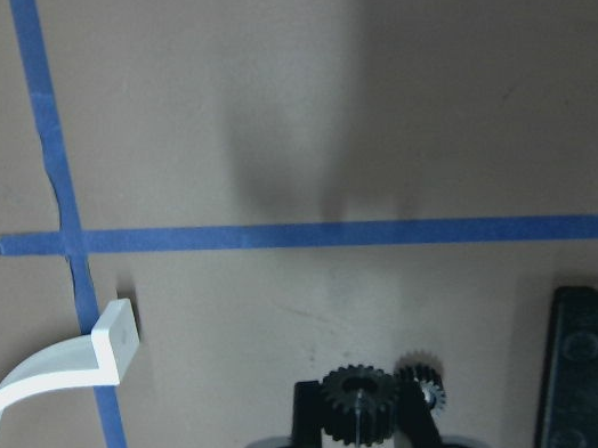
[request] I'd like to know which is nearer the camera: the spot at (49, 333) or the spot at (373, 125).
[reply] the spot at (373, 125)
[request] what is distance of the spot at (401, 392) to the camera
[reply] about 0.144 m
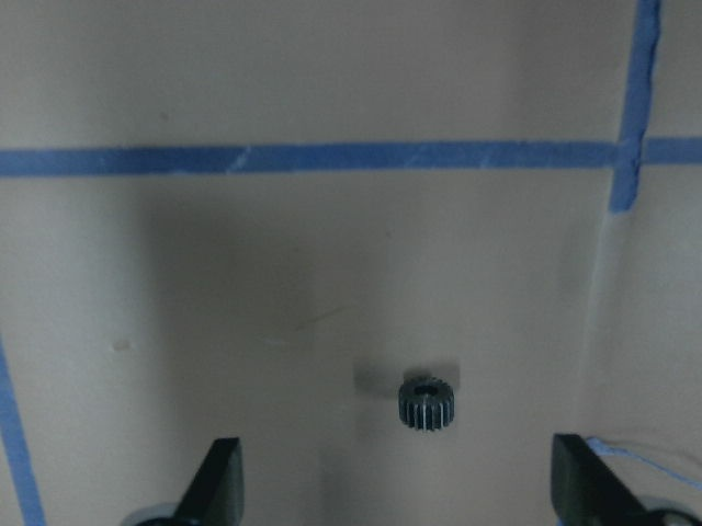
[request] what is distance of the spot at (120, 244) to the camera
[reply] about 0.190 m
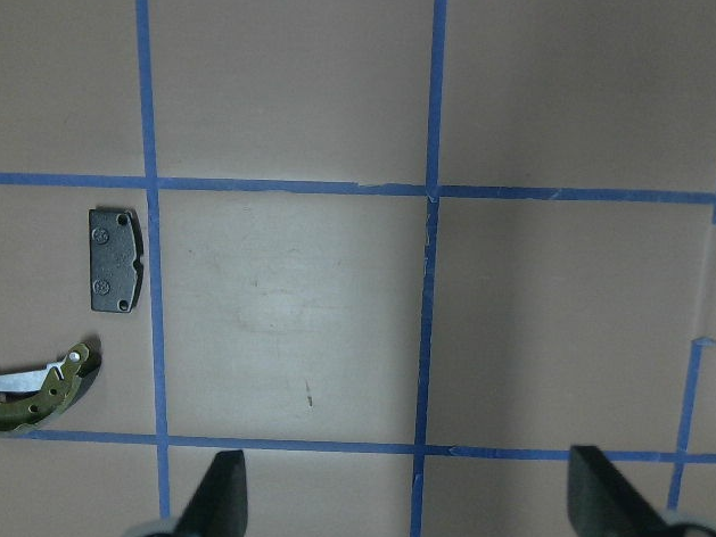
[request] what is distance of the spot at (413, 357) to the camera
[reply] about 0.476 m
